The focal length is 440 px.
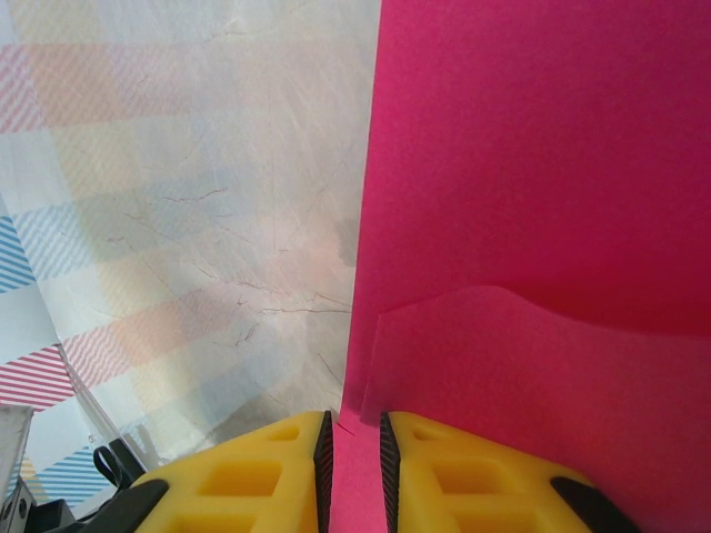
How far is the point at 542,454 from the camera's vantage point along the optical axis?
2.57 inches

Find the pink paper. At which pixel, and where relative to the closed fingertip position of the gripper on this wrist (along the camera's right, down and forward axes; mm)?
[533,167], offset (21, -47, -40)

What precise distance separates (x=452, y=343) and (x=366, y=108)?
0.040 m

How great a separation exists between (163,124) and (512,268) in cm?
10.6

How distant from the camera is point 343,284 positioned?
89mm

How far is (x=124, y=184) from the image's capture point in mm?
163

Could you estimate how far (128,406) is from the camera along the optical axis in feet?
1.080

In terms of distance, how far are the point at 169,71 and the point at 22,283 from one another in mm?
536

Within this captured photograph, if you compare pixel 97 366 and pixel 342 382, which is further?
pixel 97 366

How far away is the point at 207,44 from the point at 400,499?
0.317 feet

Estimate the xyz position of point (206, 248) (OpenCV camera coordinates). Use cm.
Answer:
(-4.3, -0.6, 13.1)

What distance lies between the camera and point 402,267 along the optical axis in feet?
0.241

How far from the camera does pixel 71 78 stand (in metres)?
0.166

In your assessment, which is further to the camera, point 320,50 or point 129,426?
point 129,426

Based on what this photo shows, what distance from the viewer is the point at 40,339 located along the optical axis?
0.543 meters

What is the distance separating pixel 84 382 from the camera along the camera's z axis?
48.1 cm

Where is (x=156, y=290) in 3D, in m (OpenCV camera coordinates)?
(-0.081, 0.009, 0.180)

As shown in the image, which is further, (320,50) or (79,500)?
(79,500)
